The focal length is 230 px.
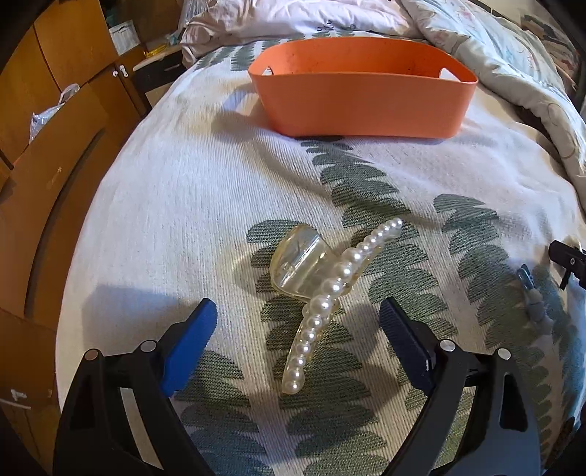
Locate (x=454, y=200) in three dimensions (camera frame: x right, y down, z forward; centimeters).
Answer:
(10.5, -2.5, 12.0)

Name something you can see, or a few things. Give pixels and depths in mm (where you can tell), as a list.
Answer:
- orange basket (361, 98): 134 mm
- small blue clip (530, 293)

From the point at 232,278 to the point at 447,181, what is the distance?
0.16 meters

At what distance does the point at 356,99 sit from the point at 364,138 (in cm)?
4.5

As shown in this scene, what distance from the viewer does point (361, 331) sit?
0.366 feet

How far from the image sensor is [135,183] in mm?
173

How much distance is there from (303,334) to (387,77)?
15.9cm

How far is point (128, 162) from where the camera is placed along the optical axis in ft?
0.66

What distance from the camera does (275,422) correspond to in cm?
8.7

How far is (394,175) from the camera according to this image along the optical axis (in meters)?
0.14

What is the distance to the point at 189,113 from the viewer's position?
0.718ft

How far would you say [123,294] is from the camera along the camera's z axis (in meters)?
0.12

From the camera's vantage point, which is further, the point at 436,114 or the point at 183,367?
the point at 436,114

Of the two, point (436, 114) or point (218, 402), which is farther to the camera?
point (436, 114)

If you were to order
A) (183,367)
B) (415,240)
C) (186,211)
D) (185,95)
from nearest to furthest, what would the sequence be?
(183,367)
(415,240)
(186,211)
(185,95)

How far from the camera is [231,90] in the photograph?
234 millimetres

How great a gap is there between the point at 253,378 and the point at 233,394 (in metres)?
0.01

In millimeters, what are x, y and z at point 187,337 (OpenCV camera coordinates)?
(-44, 40, 79)
